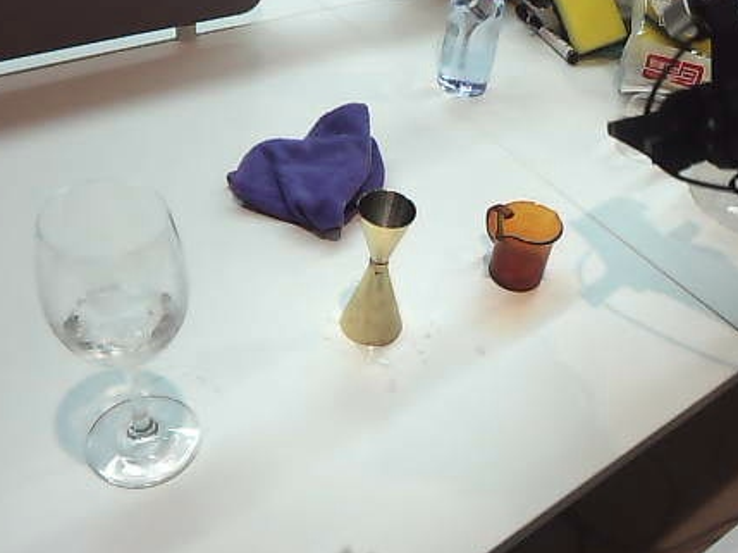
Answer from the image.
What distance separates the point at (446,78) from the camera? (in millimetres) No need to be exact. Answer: About 932 millimeters.
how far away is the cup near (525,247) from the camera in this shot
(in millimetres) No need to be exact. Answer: About 664 millimeters.
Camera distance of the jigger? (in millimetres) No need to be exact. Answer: About 610 millimeters.
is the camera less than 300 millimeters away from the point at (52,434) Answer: No.
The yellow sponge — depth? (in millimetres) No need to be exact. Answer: About 1006 millimeters.
